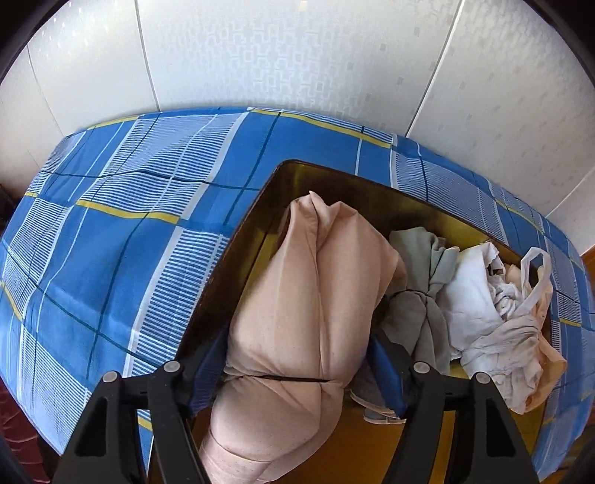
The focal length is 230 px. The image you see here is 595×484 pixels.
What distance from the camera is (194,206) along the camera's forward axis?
183 millimetres

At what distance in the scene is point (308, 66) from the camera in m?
0.212

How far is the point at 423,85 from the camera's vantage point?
7.55 inches

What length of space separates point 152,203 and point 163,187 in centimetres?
2.0

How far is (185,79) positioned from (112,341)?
354mm

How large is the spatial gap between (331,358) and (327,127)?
9.79 inches

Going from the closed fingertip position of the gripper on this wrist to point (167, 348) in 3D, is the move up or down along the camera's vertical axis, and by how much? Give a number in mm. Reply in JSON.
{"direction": "down", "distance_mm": 28}

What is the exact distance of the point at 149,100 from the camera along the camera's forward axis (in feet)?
0.875

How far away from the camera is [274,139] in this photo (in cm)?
22.2

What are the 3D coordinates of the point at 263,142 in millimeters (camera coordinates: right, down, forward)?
(-35, -123, 219)

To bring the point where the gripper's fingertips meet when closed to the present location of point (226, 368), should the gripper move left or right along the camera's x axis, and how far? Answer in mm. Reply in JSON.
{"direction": "left", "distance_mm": 30}

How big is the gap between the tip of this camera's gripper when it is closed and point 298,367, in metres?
0.050

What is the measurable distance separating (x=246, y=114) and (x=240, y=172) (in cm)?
10.9

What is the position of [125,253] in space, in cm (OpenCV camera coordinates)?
(-14.9, -0.5, 15.9)

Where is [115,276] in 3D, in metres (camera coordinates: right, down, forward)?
(-0.153, 0.015, 0.149)

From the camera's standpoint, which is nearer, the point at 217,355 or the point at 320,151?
the point at 217,355

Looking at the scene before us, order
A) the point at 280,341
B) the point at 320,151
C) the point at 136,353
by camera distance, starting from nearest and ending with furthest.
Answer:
the point at 280,341 → the point at 136,353 → the point at 320,151

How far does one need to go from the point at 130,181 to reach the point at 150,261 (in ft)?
0.379

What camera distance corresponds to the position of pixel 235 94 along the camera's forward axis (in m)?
0.264

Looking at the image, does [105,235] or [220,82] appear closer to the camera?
[105,235]

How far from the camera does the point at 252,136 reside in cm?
22.2

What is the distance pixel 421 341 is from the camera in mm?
119

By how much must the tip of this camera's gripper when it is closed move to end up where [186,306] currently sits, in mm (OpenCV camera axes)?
(-77, -1, 15)

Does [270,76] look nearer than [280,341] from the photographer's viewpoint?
No

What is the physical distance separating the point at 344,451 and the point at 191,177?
0.266m

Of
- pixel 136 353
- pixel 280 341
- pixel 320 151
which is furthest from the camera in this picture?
pixel 320 151

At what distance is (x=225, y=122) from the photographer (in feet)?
0.777
